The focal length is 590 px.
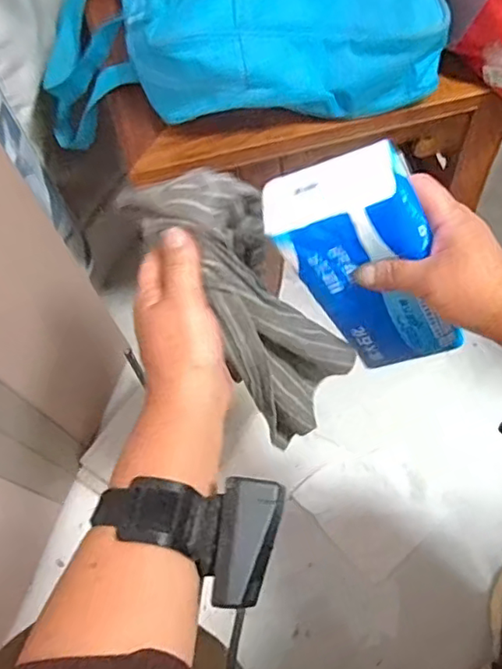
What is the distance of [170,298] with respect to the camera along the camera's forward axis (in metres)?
0.372

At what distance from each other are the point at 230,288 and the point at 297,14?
0.250m

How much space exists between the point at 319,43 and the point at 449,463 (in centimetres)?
54.3

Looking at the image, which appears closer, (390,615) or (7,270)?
(7,270)

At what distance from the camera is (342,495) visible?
0.761 meters

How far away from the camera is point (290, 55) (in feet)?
1.642

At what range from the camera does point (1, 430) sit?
23.93 inches

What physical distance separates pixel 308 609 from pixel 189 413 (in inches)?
18.93

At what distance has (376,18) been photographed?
0.494 m

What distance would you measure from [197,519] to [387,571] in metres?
0.491

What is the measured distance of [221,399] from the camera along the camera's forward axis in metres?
0.362

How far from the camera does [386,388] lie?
0.802m

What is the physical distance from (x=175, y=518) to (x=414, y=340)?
22.3 centimetres

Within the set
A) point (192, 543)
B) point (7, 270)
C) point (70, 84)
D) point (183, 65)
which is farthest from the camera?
point (70, 84)

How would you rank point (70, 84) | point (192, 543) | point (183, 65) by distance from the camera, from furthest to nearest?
point (70, 84) → point (183, 65) → point (192, 543)

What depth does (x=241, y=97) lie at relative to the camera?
507 mm

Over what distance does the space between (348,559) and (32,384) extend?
430 mm

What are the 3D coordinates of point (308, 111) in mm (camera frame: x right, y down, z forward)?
(53, -192, 526)

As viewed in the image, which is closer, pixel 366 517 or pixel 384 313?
pixel 384 313

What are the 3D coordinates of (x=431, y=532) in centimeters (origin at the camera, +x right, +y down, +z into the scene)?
(23.8, 26.1, 73.2)

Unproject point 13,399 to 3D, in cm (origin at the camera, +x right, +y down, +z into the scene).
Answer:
(-22.9, 6.8, 61.5)

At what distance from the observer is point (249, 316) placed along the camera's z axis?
0.399m

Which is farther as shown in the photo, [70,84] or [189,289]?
[70,84]
